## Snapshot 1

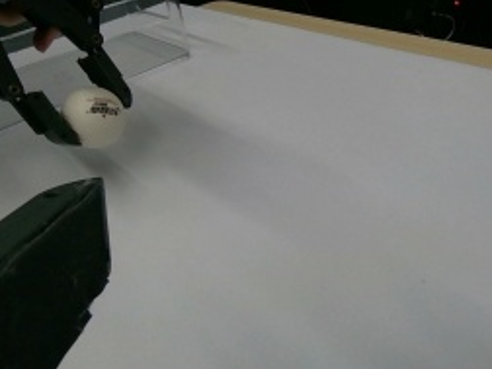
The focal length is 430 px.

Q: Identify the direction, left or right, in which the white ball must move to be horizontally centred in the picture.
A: right
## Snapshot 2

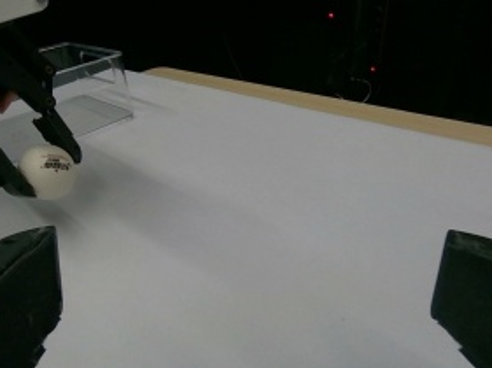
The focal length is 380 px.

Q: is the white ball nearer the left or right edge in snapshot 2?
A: left
